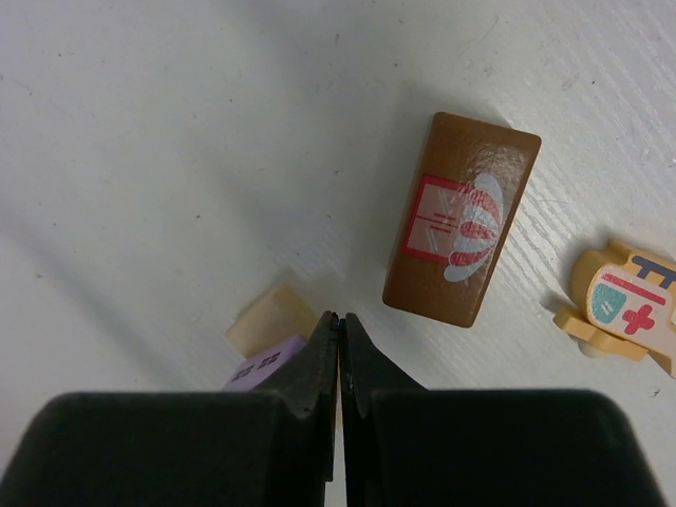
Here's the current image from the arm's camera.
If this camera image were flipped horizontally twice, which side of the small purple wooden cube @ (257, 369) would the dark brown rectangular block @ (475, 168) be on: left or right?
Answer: right
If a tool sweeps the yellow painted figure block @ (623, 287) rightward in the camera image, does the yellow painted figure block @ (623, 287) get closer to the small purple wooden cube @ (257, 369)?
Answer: no
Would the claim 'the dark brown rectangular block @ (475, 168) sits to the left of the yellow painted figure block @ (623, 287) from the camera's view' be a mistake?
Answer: no
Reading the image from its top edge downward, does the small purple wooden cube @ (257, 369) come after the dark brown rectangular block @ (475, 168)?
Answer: yes
